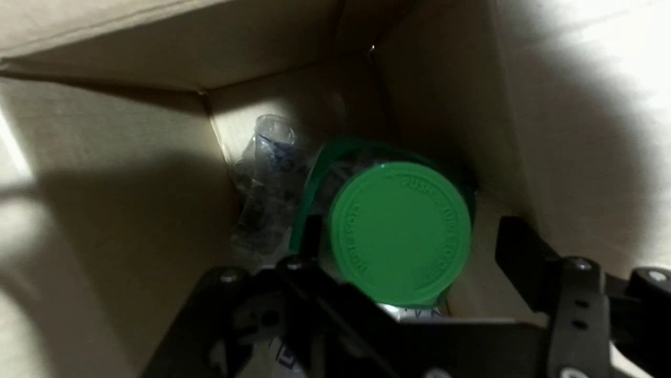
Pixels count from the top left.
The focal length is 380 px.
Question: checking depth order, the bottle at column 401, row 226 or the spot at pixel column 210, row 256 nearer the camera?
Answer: Between the bottle at column 401, row 226 and the spot at pixel column 210, row 256, the one more in the foreground is the bottle at column 401, row 226.

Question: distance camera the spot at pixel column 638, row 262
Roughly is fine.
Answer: In camera coordinates, the spot at pixel column 638, row 262 has a depth of 14 centimeters.

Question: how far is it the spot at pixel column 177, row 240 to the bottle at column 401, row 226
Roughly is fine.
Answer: The 3D distance between the spot at pixel column 177, row 240 and the bottle at column 401, row 226 comes to 15 centimeters.

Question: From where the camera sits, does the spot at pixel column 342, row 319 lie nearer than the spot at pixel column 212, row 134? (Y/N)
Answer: Y

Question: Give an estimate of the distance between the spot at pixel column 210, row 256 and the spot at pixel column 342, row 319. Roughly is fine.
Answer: The segment joining the spot at pixel column 210, row 256 and the spot at pixel column 342, row 319 has a length of 20 centimeters.

